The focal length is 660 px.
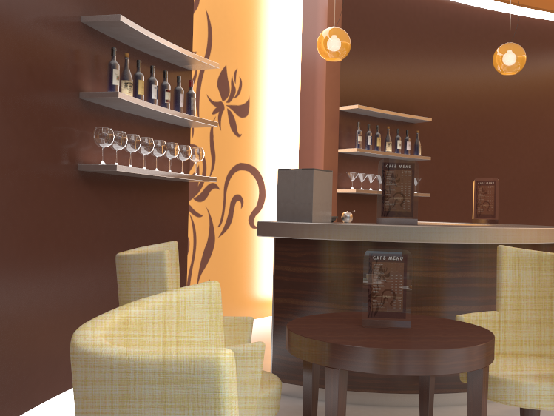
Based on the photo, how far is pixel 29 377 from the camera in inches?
135

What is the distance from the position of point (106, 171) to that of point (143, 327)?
285cm

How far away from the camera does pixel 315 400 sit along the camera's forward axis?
9.95 feet

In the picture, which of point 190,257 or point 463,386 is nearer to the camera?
point 463,386

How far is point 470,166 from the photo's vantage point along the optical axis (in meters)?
8.20

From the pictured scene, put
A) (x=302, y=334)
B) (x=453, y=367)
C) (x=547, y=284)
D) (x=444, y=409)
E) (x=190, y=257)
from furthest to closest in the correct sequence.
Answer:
(x=190, y=257), (x=444, y=409), (x=547, y=284), (x=302, y=334), (x=453, y=367)

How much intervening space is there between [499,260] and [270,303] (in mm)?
4112

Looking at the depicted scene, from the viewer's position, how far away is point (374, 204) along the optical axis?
7314mm

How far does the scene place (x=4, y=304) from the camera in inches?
125

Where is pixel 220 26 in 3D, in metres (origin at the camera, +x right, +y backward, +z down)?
(-0.56, -6.53, -1.80)

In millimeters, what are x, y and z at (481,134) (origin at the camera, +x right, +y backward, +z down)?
(2603, -8277, -935)

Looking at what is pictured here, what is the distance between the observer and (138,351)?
0.76 metres

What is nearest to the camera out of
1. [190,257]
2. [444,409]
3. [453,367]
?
[453,367]

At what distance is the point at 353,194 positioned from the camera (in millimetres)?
7083

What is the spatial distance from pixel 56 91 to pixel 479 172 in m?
5.99

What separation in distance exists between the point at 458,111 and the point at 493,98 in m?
0.61

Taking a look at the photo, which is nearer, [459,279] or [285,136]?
[459,279]

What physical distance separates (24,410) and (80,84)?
6.01ft

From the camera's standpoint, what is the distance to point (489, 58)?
832 centimetres

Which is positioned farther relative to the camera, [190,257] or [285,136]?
[285,136]

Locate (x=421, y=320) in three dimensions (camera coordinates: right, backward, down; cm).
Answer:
(67, -302, 52)

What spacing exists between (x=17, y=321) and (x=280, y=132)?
14.7 ft

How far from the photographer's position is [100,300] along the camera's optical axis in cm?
416
